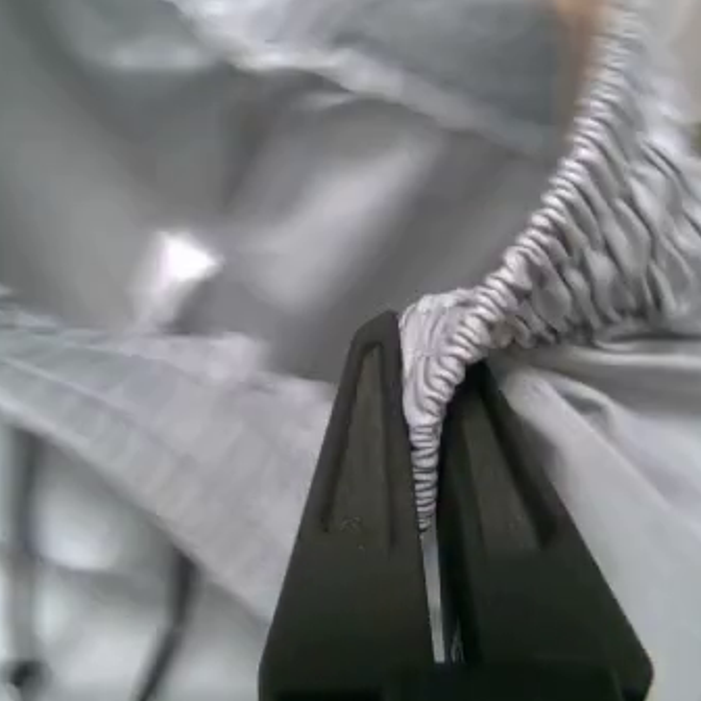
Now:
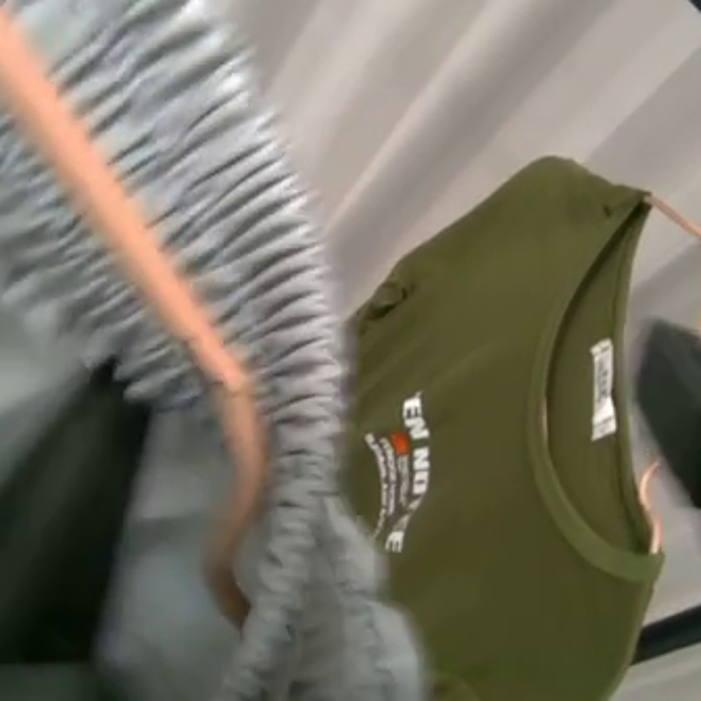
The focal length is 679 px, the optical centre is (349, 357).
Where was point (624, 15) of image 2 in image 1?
out of view
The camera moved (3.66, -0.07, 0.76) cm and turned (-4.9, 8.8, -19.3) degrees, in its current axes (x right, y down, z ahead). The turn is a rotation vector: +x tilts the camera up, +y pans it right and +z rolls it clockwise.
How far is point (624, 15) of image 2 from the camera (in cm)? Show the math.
In image 1: out of view, so can't triangulate
Depth by eye: about 93.7 cm
